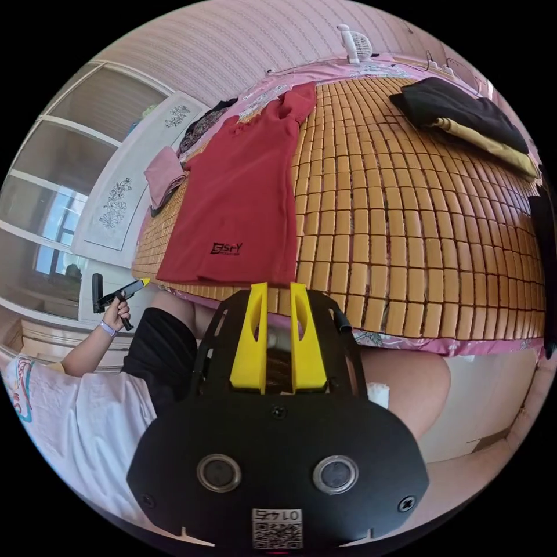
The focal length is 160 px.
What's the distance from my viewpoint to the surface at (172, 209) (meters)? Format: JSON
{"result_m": 0.557}
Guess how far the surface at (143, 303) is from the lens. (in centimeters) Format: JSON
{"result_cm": 106.2}
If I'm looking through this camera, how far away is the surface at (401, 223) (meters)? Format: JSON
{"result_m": 0.156}
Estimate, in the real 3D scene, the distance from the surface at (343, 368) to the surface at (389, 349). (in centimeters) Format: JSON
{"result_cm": 16.6}
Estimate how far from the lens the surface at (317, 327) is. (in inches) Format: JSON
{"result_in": 3.2}
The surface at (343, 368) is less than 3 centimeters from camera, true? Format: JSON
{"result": false}
